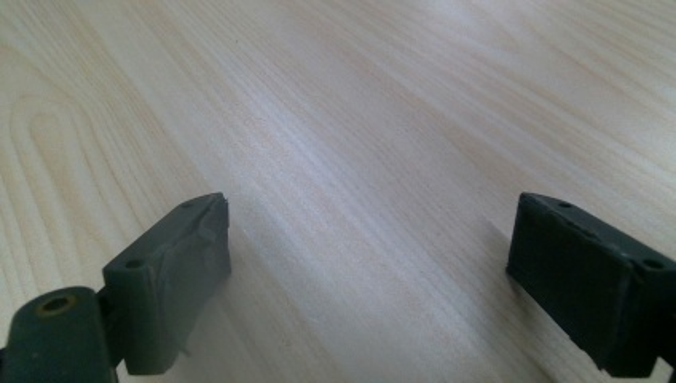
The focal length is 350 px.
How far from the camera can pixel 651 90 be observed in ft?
0.446

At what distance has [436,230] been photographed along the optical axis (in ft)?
0.356

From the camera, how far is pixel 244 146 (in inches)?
4.87

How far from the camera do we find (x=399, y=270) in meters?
0.103

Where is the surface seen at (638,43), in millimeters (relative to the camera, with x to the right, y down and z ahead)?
(130, -63, 149)

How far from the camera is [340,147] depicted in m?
0.123

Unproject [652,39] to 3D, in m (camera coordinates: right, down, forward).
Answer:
(0.137, -0.066, 0.150)

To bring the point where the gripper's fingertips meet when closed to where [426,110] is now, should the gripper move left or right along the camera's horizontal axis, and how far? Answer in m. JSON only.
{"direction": "right", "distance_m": 0.025}

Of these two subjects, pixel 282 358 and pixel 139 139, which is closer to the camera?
pixel 282 358

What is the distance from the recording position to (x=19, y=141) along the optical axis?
125mm

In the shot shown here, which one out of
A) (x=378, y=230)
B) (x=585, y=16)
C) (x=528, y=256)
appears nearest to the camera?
(x=528, y=256)

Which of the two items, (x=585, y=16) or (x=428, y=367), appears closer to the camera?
(x=428, y=367)

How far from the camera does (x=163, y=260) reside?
0.206ft

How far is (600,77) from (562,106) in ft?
0.083

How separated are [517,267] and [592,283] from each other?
0.027m

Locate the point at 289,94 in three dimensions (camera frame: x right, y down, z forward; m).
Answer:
(-0.019, -0.037, 0.135)

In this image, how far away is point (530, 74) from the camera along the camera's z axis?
5.51 inches

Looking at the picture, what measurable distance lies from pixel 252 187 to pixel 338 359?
0.194ft

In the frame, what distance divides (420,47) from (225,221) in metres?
0.111

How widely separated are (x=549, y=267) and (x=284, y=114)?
9.7 centimetres

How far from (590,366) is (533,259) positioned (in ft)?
0.123

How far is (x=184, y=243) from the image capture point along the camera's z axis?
7.0 cm

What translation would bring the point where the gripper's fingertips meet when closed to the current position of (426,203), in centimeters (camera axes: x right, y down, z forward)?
(2.0, -0.3, 0.0)

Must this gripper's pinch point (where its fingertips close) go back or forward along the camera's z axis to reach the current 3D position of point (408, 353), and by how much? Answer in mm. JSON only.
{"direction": "back", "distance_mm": 20}

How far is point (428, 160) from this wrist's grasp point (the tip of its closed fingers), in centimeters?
3.0

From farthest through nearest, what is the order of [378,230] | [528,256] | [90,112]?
[90,112] > [378,230] > [528,256]

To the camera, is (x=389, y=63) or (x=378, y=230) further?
(x=389, y=63)
